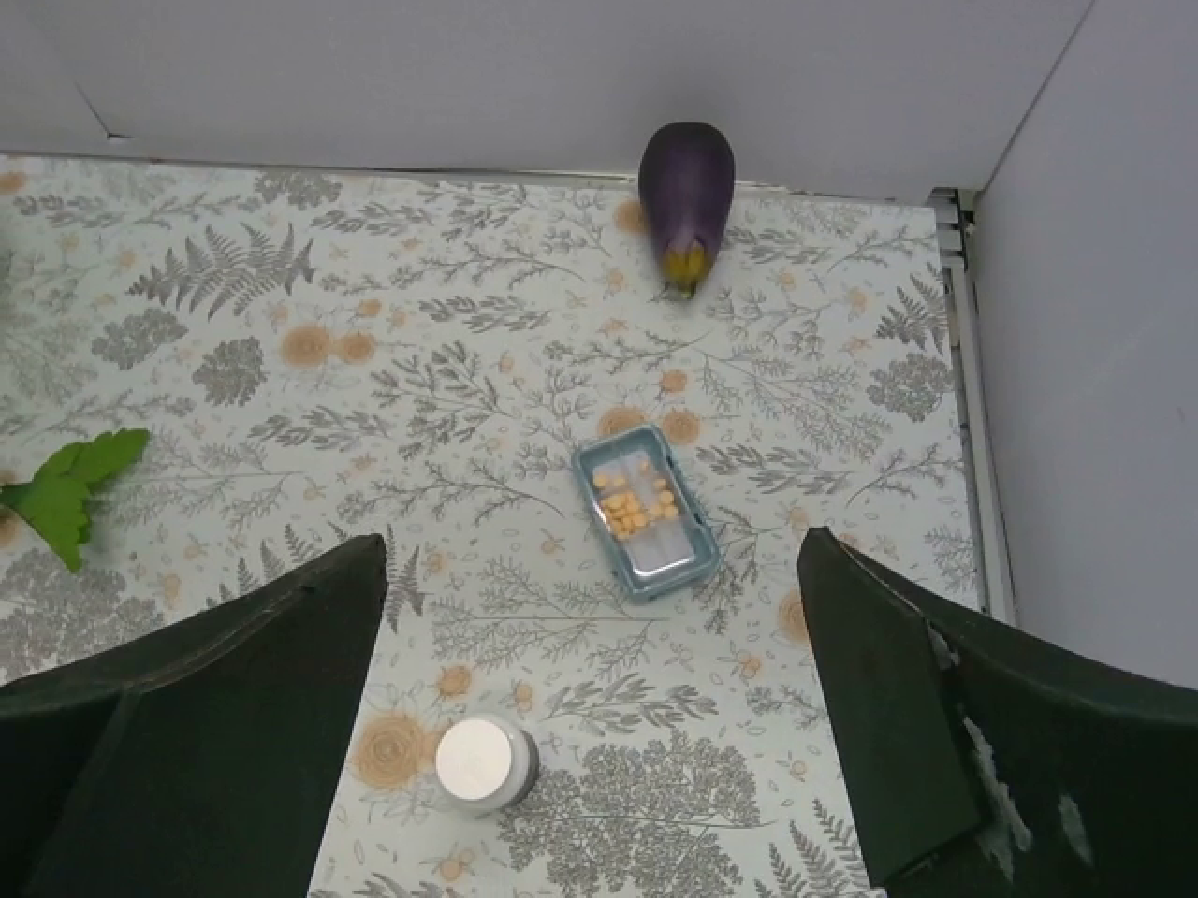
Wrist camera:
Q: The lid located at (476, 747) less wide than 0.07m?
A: yep
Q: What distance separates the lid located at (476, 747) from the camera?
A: In this image, the depth of the lid located at (476, 747) is roughly 37.0cm.
